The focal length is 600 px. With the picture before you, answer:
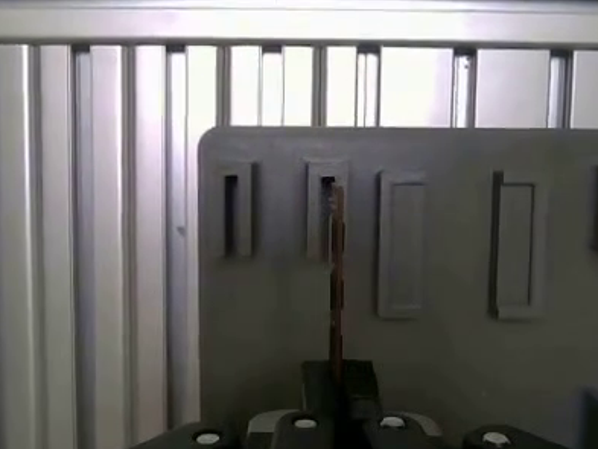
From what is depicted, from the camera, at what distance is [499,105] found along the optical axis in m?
0.247

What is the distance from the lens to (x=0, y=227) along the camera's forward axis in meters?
0.253

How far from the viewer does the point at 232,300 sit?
9.72 inches

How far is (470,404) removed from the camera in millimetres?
252

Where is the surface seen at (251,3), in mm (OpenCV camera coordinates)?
(-20, -91, 246)

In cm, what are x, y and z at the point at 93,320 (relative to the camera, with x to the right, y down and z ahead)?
(-8.8, 4.1, 25.7)

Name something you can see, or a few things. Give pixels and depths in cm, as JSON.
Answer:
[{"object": "grey tray", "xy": [559, 352], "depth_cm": 24.9}]

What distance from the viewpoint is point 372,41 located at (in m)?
0.245

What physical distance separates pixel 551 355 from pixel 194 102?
181 mm

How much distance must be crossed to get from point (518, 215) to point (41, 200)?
0.195 metres

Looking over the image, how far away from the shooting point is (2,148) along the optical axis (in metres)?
0.250

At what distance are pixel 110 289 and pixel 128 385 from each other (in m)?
0.043

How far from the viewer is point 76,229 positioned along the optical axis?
0.254m

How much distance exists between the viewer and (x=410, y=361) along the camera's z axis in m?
0.250

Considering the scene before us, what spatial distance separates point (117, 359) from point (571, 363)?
0.626ft
